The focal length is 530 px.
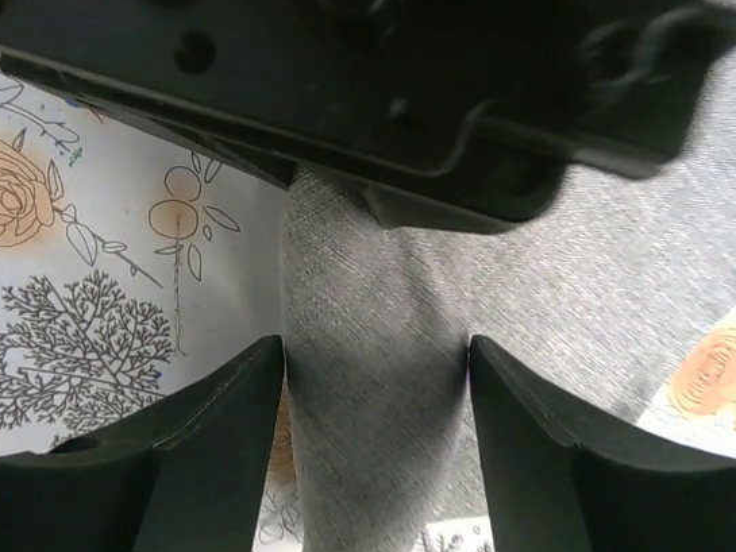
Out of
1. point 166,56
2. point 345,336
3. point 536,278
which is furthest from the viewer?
point 536,278

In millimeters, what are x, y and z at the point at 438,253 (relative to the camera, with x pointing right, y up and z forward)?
(20, 6, 147)

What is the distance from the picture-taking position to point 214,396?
9.9 cm

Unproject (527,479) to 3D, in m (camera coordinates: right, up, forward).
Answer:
(0.028, -0.036, 0.091)

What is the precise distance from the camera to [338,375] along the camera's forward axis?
0.456 feet

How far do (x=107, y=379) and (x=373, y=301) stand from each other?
83 mm

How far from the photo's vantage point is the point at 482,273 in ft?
0.558

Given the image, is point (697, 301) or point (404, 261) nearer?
point (404, 261)

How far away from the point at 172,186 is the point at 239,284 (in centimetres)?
3.3

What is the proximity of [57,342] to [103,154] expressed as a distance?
0.055m

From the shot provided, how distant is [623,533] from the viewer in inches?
2.21

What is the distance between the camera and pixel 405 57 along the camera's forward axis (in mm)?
45

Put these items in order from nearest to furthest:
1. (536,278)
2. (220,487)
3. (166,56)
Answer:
(166,56)
(220,487)
(536,278)

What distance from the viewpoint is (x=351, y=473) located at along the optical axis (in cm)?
14.5

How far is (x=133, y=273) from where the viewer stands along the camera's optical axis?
147 millimetres

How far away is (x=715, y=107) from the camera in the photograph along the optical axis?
0.169 meters

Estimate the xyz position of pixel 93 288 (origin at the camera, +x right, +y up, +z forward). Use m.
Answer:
(-0.075, -0.003, 0.146)

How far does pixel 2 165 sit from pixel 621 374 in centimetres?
20.9

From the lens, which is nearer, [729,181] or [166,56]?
[166,56]

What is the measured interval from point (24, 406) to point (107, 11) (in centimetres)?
14.3

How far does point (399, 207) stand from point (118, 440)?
0.054 m

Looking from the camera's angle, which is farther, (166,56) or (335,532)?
(335,532)

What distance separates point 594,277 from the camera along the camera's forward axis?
18.1cm
